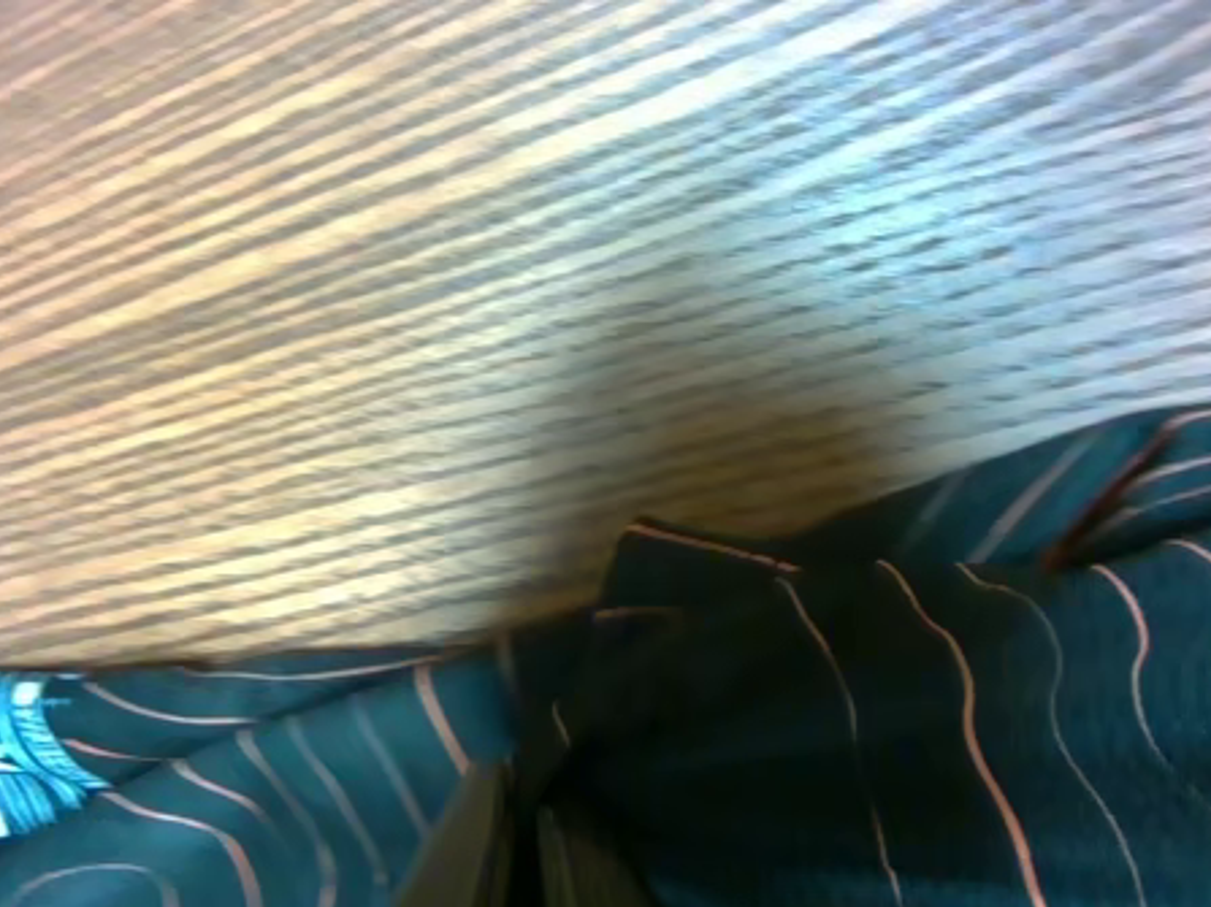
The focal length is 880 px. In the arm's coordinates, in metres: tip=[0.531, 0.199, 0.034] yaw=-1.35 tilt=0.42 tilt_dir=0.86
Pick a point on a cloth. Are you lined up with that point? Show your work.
Cloth: pixel (973, 732)
Going straight down, the gripper lands at: (572, 722)
Offset right in the image: about 0.050 m
Offset up in the image: about 0.004 m
Image right, in the arm's axes = (cos(yaw), sin(yaw)) = (cos(-1.35), sin(-1.35)) = (0.219, -0.976)
Image up, in the arm's axes = (-sin(yaw), cos(yaw)) = (0.976, 0.219)
Move = offset right * image right + offset up * image up = 0.050 * (0.219, -0.976) + 0.004 * (0.976, 0.219) = (0.015, -0.048) m
Target = tip + move = (0.531, 0.199) + (0.015, -0.048) = (0.546, 0.151) m
Distance to move = sqrt(0.015^2 + (-0.048)^2) = 0.050 m
Lined up (within 0.02 m)? 0.050 >= 0.02, so no
